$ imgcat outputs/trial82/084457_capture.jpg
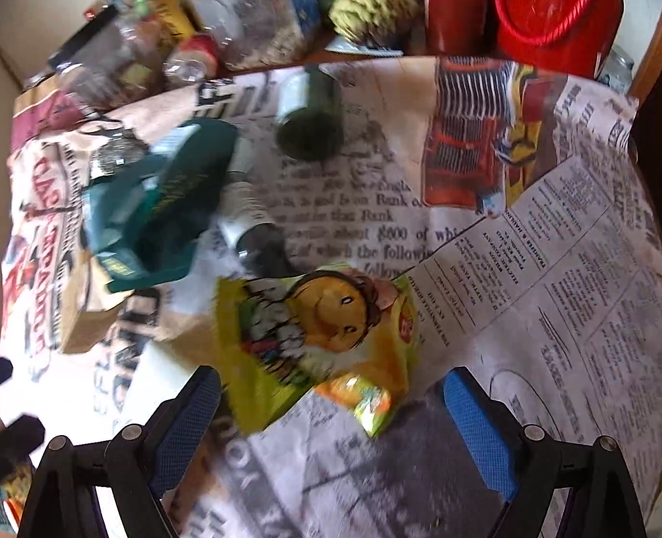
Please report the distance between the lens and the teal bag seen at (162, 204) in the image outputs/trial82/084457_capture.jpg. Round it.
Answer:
Around 5 inches.
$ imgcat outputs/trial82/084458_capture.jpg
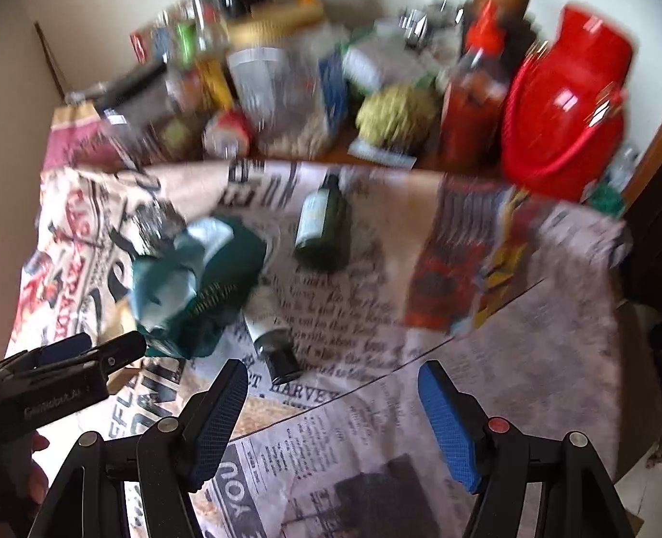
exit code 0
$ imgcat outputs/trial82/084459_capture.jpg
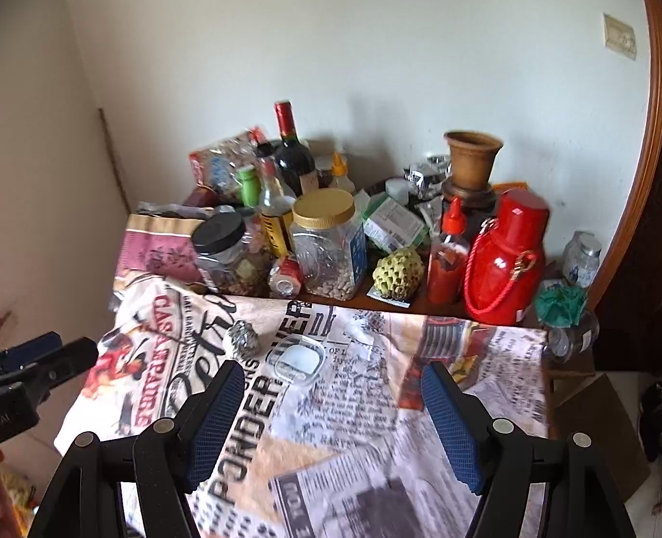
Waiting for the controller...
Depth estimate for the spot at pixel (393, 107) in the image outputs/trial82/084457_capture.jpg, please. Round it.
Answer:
Maybe 7 inches.
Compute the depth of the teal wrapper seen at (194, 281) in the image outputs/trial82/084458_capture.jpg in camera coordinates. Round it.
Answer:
It's about 7 inches away.
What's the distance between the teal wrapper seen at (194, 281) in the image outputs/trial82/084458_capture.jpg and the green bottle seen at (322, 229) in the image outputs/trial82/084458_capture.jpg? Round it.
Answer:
Around 4 inches, point to point.
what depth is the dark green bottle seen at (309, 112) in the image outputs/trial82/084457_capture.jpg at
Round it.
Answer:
Maybe 6 inches.
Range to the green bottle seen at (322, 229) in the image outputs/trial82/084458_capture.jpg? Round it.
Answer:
8 inches or so.
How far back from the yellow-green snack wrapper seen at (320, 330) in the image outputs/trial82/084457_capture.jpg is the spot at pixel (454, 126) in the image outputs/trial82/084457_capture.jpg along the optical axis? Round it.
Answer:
That's about 2 inches.
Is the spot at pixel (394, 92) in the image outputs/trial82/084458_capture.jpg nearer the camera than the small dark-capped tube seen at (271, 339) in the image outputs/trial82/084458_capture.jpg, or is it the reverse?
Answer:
The small dark-capped tube seen at (271, 339) in the image outputs/trial82/084458_capture.jpg, it seems.
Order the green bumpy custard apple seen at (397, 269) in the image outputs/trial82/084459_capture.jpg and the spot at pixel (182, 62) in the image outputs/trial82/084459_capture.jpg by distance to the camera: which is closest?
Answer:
The green bumpy custard apple seen at (397, 269) in the image outputs/trial82/084459_capture.jpg is closer to the camera.
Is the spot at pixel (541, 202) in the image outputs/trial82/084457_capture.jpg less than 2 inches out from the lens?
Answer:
nope
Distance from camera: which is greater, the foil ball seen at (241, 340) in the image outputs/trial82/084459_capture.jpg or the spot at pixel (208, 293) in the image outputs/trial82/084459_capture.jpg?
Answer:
I'd go with the spot at pixel (208, 293) in the image outputs/trial82/084459_capture.jpg.
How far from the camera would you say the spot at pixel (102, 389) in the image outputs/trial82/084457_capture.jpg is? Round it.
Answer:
Around 6 inches.
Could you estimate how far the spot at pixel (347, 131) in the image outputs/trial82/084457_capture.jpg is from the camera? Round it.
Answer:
Depth: 7 inches.
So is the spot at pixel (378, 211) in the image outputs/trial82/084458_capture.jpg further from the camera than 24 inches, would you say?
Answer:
nope
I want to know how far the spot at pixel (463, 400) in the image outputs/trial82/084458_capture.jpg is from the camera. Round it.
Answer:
The depth is 3 inches.
